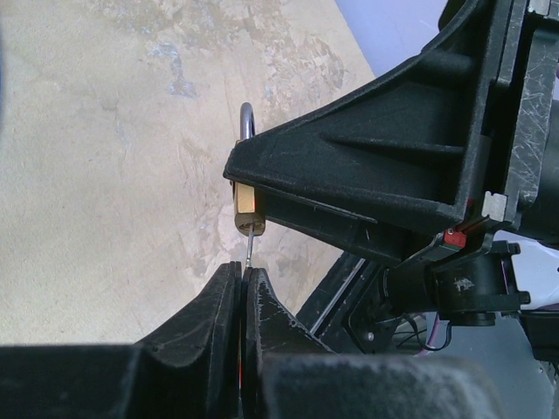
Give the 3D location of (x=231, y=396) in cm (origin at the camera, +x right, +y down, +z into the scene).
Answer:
(-1.3, 4.8, 9.5)

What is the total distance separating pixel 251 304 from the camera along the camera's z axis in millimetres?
100

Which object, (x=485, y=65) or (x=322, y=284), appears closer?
(x=485, y=65)

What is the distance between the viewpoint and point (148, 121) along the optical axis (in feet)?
1.05

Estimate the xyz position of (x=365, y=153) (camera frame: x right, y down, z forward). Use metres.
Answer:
(0.031, -0.020, 0.137)

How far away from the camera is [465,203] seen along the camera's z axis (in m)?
0.11

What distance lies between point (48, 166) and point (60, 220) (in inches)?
1.57

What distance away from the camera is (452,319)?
393mm

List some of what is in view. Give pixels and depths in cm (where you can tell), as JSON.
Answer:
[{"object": "tiny silver key", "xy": [249, 254]}, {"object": "padlock", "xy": [247, 209], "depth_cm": 14.3}]

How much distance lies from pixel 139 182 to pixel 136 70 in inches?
4.08

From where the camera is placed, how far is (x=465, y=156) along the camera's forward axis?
11.9 cm

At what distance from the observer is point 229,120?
38.3 centimetres

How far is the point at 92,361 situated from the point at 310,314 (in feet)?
1.24

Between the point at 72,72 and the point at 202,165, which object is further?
the point at 202,165

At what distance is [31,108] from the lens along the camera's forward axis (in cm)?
26.0

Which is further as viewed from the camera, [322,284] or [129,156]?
[322,284]

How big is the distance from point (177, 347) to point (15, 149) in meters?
0.25

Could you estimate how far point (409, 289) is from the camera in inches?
17.34
